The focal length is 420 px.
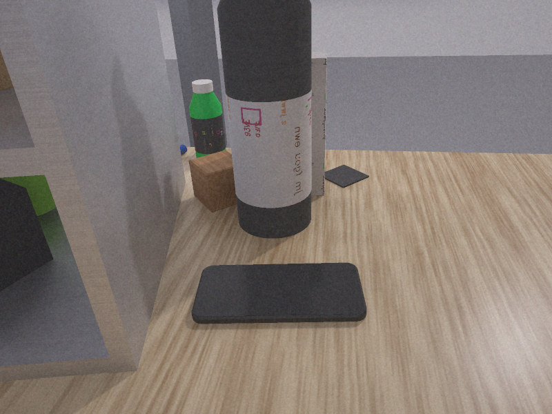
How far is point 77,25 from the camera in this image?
0.258 meters

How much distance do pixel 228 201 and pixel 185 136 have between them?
2.358 m

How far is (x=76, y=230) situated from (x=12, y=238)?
17.4 centimetres

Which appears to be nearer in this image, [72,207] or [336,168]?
[72,207]

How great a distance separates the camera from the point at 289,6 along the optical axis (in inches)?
14.16

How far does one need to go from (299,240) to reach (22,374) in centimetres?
27.9

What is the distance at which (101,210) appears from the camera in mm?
277

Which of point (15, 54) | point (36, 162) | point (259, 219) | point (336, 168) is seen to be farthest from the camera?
point (336, 168)

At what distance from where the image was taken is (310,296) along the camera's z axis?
14.89 inches

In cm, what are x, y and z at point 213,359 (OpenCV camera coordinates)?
(-4.9, 12.1, 33.3)

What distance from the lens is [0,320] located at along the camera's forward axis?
0.356m

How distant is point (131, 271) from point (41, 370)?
3.91 inches

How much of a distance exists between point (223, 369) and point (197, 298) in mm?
78

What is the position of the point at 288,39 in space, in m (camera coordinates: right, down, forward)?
(0.011, -0.147, 0.371)

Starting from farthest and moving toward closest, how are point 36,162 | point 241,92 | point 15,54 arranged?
1. point 241,92
2. point 36,162
3. point 15,54

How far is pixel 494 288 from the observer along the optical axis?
39.0 cm

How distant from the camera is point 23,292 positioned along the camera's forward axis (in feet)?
1.267

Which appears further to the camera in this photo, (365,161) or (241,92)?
(365,161)

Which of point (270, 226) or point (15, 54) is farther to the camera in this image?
point (270, 226)

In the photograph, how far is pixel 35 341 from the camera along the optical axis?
1.098ft

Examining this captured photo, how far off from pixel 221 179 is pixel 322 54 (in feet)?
0.614

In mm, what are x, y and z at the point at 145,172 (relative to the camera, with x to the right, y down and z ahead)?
(-121, -32, 392)

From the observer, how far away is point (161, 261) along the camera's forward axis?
16.79 inches
